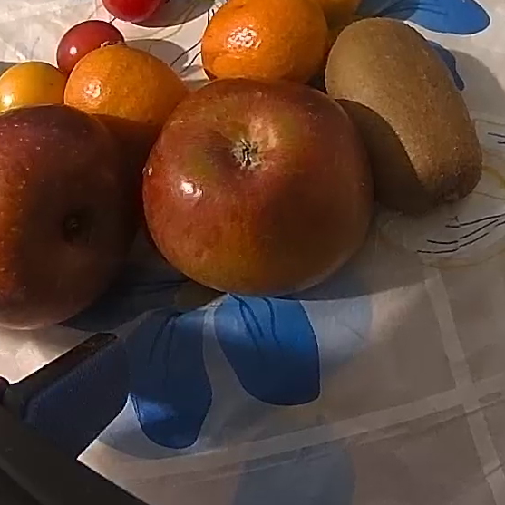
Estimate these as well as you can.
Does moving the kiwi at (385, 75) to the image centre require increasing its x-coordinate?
no
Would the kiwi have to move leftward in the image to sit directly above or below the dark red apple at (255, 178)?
yes
